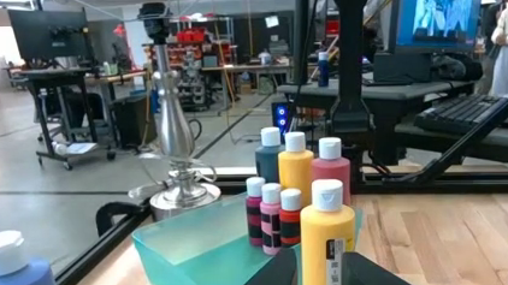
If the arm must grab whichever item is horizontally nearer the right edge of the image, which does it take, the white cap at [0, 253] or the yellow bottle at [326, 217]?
the yellow bottle
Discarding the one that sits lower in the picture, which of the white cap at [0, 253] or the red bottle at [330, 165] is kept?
the red bottle
